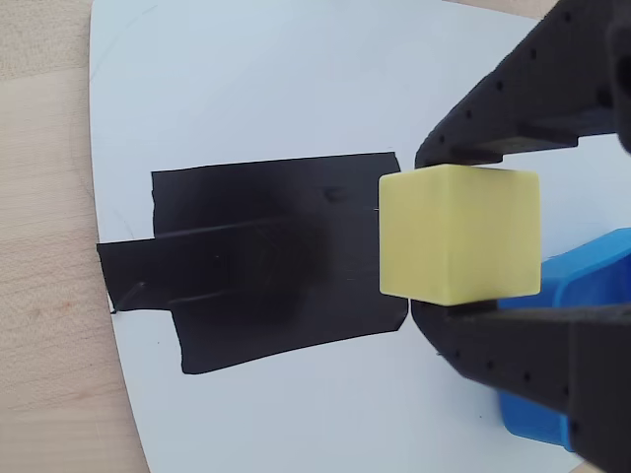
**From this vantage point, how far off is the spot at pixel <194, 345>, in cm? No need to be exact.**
It's 19 cm away.

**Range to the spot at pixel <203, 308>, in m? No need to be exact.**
Approximately 0.19 m.

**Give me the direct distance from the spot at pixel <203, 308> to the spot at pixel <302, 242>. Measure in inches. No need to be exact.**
I get 3 in.

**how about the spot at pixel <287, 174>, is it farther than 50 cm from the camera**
no

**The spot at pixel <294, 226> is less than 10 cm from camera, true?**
no

